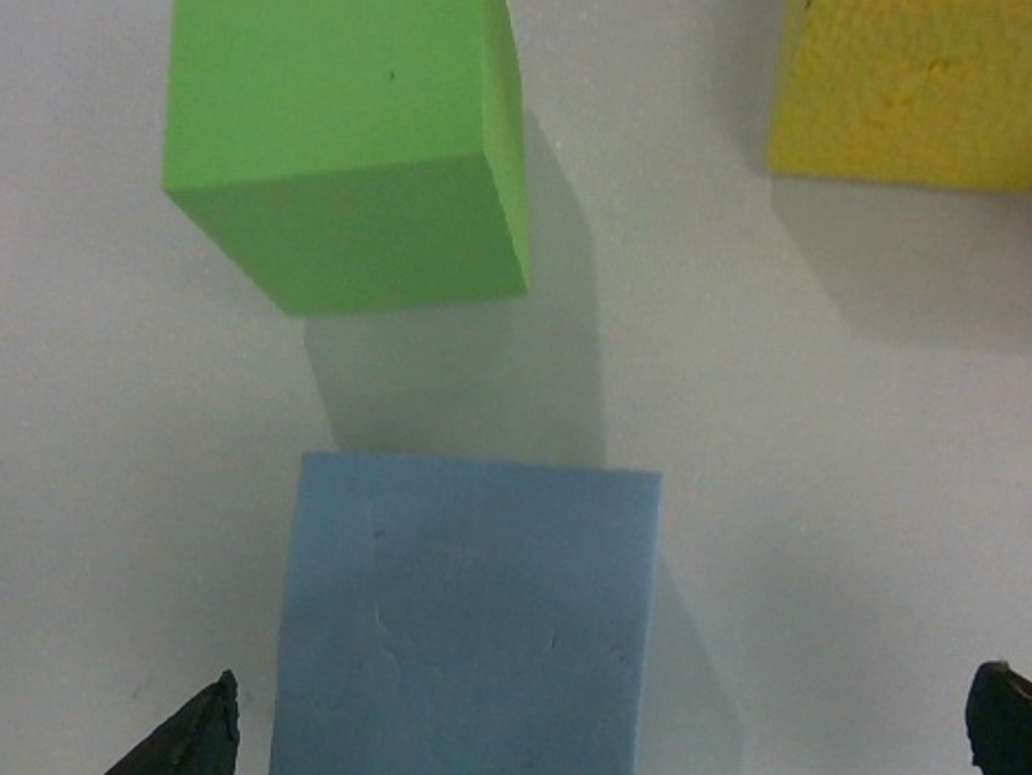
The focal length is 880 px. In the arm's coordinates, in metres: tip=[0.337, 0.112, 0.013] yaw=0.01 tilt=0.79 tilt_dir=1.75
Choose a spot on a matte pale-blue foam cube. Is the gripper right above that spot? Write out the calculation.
Matte pale-blue foam cube: at (460, 652)
Spot straight below the gripper: (580, 700)
Gap right in the image ≈ -0.018 m
Gap up in the image ≈ 0.006 m
Image right, in the arm's axes = (cos(yaw), sin(yaw)) = (cos(0.01), sin(0.01)) = (1.000, 0.010)
Image up, in the arm's axes = (-sin(yaw), cos(yaw)) = (-0.010, 1.000)
Move = gap right * image right + gap up * image up = -0.018 * (1.000, 0.010) + 0.006 * (-0.010, 1.000) = (-0.018, 0.006) m
New position = tip + move = (0.337, 0.112) + (-0.018, 0.006) = (0.319, 0.118) m
Length of the move = sqrt((-0.018)^2 + 0.006^2) = 0.019 m
Lined up (within 0.02 m)? 0.019 < 0.02, so yes
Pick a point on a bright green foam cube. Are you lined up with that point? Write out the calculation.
Bright green foam cube: at (350, 124)
Spot straight below the gripper: (580, 700)
Gap right in the image ≈ -0.041 m
Gap up in the image ≈ 0.100 m
Image right, in the arm's axes = (cos(yaw), sin(yaw)) = (cos(0.01), sin(0.01)) = (1.000, 0.010)
Image up, in the arm's axes = (-sin(yaw), cos(yaw)) = (-0.010, 1.000)
Move = gap right * image right + gap up * image up = -0.041 * (1.000, 0.010) + 0.100 * (-0.010, 1.000) = (-0.042, 0.100) m
New position = tip + move = (0.337, 0.112) + (-0.042, 0.100) = (0.295, 0.212) m
Length of the move = sqrt((-0.042)^2 + 0.100^2) = 0.108 m
Lined up (within 0.02 m)? 0.108 >= 0.02, so no
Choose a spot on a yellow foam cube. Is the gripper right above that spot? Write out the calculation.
Yellow foam cube: at (956, 58)
Spot straight below the gripper: (580, 700)
Gap right in the image ≈ 0.070 m
Gap up in the image ≈ 0.118 m
Image right, in the arm's axes = (cos(yaw), sin(yaw)) = (cos(0.01), sin(0.01)) = (1.000, 0.010)
Image up, in the arm's axes = (-sin(yaw), cos(yaw)) = (-0.010, 1.000)
Move = gap right * image right + gap up * image up = 0.070 * (1.000, 0.010) + 0.118 * (-0.010, 1.000) = (0.069, 0.119) m
New position = tip + move = (0.337, 0.112) + (0.069, 0.119) = (0.406, 0.231) m
Length of the move = sqrt(0.069^2 + 0.119^2) = 0.138 m
Lined up (within 0.02 m)? 0.138 >= 0.02, so no
